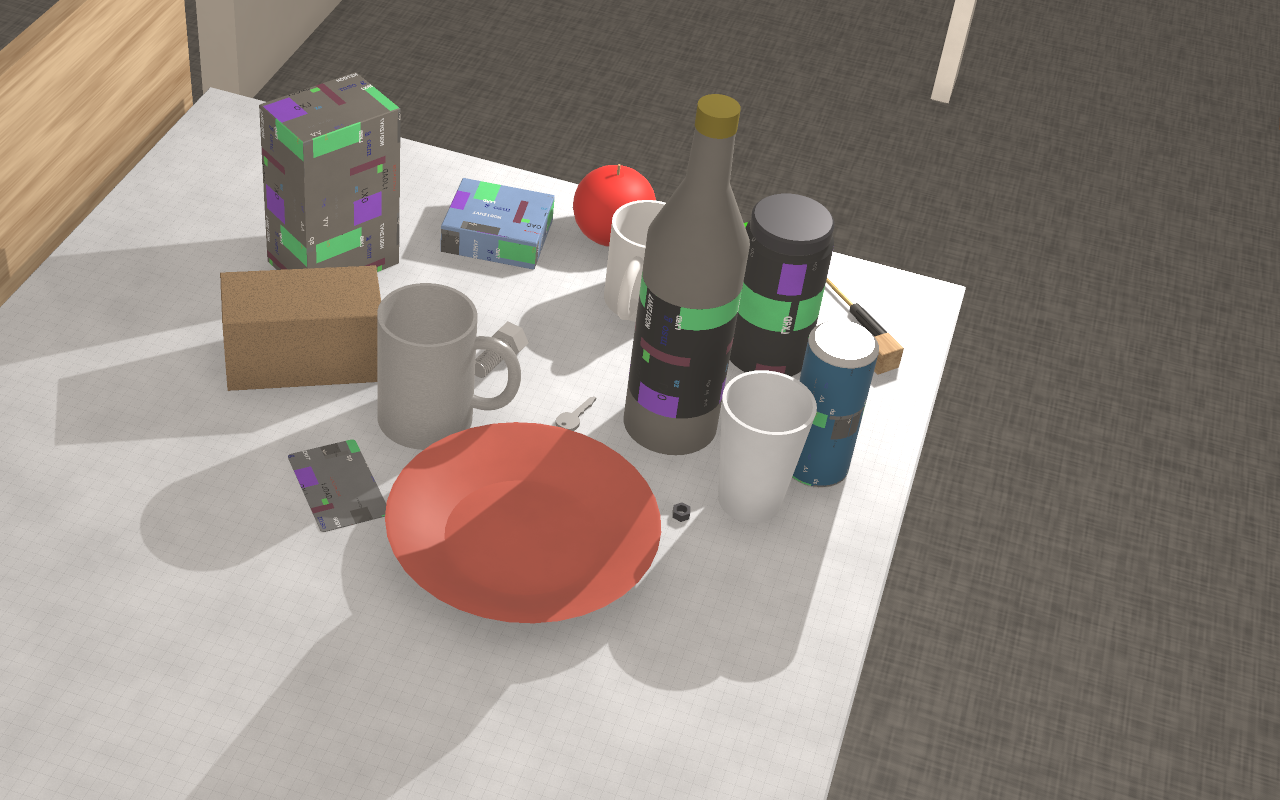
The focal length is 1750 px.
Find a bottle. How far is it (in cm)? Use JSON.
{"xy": [689, 296], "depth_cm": 127.4}
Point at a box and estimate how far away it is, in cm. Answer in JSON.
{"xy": [497, 223], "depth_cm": 153.2}
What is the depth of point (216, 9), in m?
2.63
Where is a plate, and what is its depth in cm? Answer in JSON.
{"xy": [523, 522], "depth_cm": 130.7}
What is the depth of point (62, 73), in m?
1.48
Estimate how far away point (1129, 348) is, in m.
2.53
